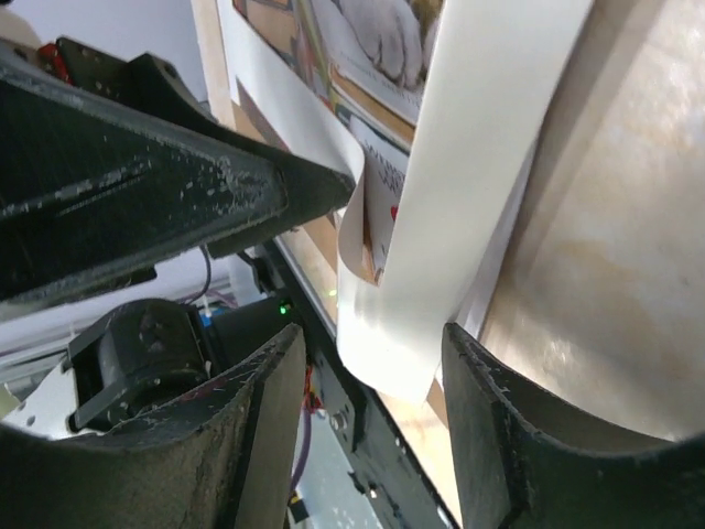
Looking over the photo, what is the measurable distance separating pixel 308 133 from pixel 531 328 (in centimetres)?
15.8

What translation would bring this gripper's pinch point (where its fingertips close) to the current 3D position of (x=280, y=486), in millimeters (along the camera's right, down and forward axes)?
(-23, 30, -39)

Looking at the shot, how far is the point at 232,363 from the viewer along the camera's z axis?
0.332 metres

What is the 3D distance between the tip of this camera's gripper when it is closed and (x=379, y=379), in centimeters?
3.2

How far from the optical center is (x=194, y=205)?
126 millimetres

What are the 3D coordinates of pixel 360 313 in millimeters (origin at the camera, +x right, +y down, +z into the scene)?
(3, 17, 162)

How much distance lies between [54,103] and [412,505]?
26.3 cm

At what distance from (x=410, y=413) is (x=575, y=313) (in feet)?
0.472

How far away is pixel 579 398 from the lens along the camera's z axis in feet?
0.407

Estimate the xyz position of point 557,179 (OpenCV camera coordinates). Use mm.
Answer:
(48, -20, 109)

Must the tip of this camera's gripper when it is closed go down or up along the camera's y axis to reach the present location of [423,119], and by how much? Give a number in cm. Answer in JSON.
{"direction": "up", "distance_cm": 5.7}

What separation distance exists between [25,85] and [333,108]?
11.7 centimetres

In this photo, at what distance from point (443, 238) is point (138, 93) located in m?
0.169

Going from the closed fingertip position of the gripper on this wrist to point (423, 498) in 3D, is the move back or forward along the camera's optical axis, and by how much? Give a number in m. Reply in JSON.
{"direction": "forward", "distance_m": 0.111}

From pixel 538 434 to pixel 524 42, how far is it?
77mm

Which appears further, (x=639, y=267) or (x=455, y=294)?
(x=455, y=294)

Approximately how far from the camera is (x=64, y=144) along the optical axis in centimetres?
12.8

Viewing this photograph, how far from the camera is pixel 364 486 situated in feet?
1.148

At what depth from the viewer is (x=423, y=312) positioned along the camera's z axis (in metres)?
0.148

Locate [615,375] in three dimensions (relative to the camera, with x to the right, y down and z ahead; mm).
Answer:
(64, 27, 110)

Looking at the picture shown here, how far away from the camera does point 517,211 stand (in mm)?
125

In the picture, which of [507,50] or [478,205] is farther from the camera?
[478,205]

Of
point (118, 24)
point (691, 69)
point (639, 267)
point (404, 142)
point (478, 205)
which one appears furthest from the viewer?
point (118, 24)

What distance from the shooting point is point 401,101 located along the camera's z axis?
15.7 centimetres

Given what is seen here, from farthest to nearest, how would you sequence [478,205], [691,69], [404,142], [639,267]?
[404,142] > [478,205] > [639,267] > [691,69]

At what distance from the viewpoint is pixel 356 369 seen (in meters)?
0.177

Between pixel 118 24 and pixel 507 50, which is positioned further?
pixel 118 24
